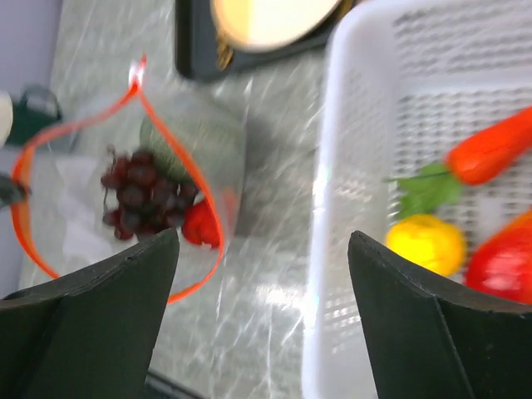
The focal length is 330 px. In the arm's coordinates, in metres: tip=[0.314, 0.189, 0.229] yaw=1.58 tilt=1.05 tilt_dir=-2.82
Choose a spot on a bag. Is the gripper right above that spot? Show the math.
Bag: at (154, 164)
Going straight down, the gripper lands at: (371, 232)
Gap right in the image ≈ -0.181 m
Gap up in the image ≈ 0.068 m
Image right, in the arm's axes = (cos(yaw), sin(yaw)) = (cos(1.58), sin(1.58)) = (-0.009, 1.000)
Image up, in the arm's axes = (-sin(yaw), cos(yaw)) = (-1.000, -0.009)
Move = gap right * image right + gap up * image up = -0.181 * (-0.009, 1.000) + 0.068 * (-1.000, -0.009) = (-0.066, -0.182) m
Target = tip + move = (0.314, 0.189) + (-0.066, -0.182) = (0.248, 0.007) m
Distance to move = sqrt((-0.066)^2 + (-0.182)^2) = 0.194 m
Lined up (within 0.02 m)? 0.194 >= 0.02, so no
